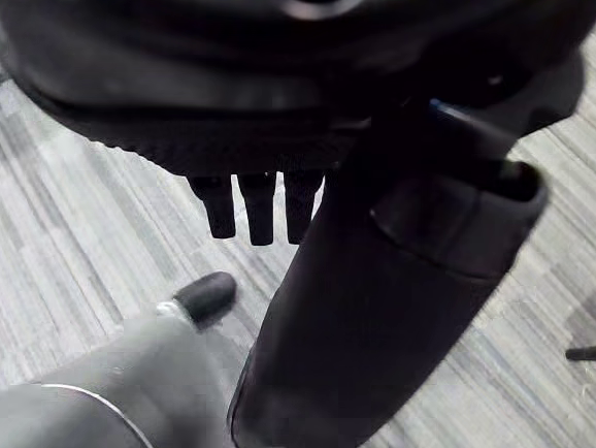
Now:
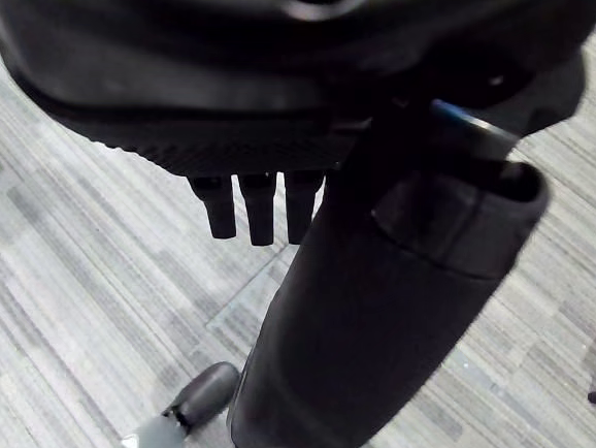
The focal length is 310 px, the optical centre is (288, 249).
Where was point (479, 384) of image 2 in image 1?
hidden
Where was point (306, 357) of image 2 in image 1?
on the gripper
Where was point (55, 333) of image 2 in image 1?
[68, 213]
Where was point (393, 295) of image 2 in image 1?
on the gripper
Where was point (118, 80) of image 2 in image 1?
on the gripper
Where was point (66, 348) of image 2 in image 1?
[77, 226]
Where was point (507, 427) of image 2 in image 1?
[477, 365]
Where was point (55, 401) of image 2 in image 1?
[61, 269]
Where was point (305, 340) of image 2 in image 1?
on the gripper
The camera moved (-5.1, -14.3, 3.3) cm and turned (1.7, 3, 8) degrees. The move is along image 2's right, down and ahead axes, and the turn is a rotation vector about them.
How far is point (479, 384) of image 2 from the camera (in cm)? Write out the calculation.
Match in image 1: hidden, so can't triangulate
Estimated depth ≈ 60.4 cm
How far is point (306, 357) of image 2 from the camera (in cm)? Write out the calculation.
Match in image 1: it moves with the camera, so can't triangulate
Estimated depth ≈ 7.3 cm
